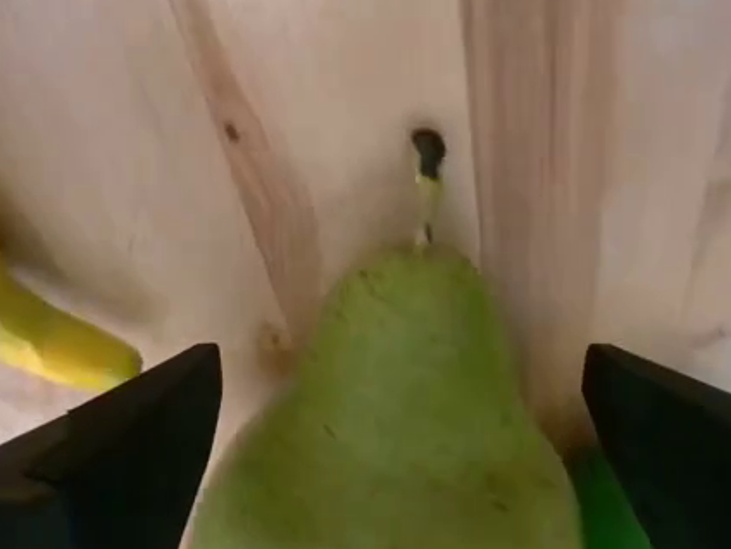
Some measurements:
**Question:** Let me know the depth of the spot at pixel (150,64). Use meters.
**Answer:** I'd say 0.10 meters.

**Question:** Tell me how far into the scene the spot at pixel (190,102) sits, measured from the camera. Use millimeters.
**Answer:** Estimated at 101 millimeters.

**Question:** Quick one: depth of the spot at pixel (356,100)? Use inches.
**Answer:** Maybe 4 inches.

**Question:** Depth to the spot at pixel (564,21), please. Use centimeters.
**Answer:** 9 centimeters.

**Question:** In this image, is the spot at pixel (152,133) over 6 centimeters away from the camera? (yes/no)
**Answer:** yes

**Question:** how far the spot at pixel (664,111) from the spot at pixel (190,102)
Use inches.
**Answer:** approx 3 inches

